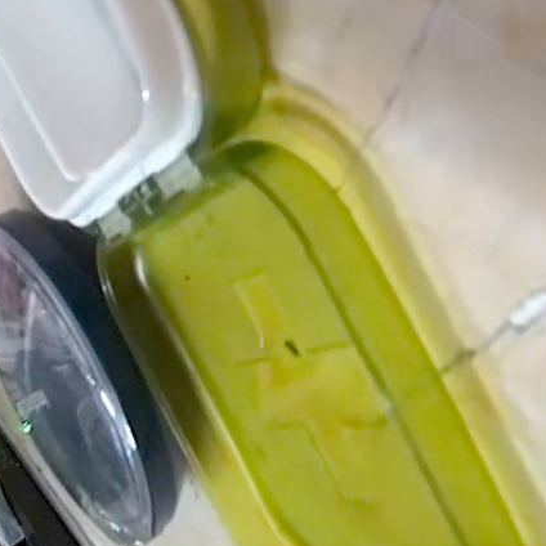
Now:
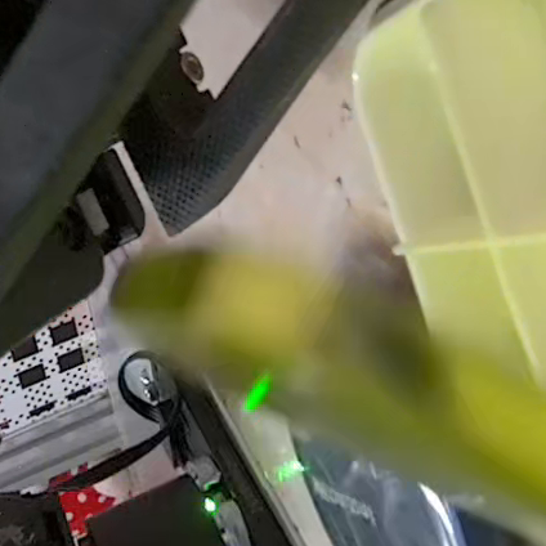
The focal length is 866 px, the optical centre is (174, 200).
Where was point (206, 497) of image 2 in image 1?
out of view
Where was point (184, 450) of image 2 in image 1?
out of view
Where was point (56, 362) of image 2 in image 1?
out of view
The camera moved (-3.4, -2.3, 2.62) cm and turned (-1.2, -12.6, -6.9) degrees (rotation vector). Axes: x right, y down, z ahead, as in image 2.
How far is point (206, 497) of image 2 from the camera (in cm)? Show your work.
Match in image 1: out of view, so can't triangulate
Estimated depth ≈ 36.2 cm
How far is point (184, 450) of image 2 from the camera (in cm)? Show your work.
Match in image 1: out of view, so can't triangulate
Estimated depth ≈ 40.4 cm
